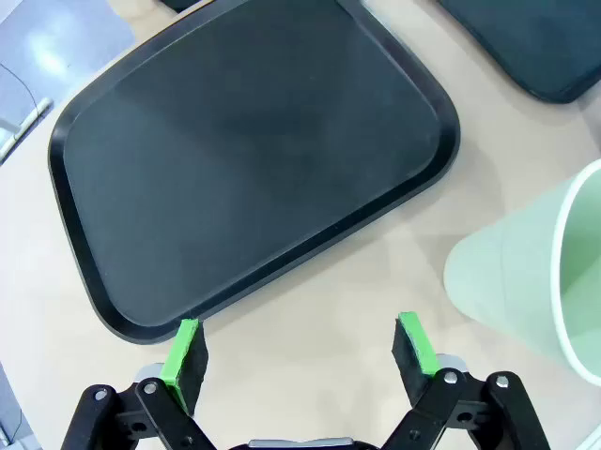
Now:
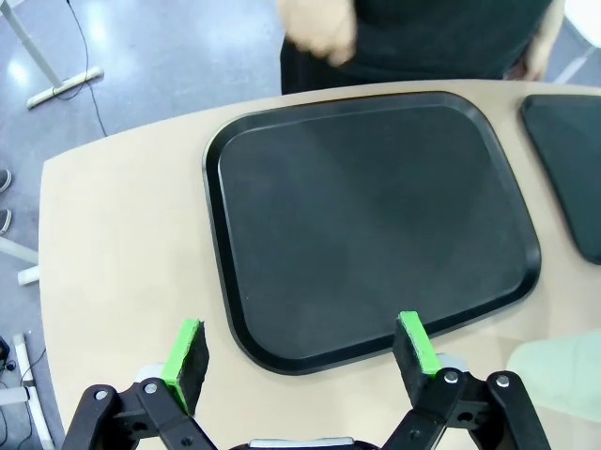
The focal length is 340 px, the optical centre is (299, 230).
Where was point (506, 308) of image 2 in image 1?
[420, 196]
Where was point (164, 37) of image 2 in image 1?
[94, 44]
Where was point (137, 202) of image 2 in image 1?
[21, 220]
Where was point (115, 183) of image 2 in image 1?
[6, 211]
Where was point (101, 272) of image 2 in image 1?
[15, 292]
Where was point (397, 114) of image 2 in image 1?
[220, 20]
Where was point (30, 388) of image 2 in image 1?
hidden
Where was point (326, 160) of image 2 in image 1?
[148, 105]
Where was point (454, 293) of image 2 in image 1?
[328, 198]
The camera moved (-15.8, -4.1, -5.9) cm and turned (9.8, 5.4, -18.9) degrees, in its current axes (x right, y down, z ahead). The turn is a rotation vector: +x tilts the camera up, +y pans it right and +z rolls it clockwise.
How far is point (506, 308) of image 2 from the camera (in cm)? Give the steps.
Same point in image 1: (420, 196)
Lens distortion: too large to triangulate
Depth by eye ~ 31.6 cm
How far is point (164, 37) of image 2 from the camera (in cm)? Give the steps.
Same point in image 1: (94, 44)
Lens distortion: too large to triangulate
Depth by eye ~ 154.5 cm
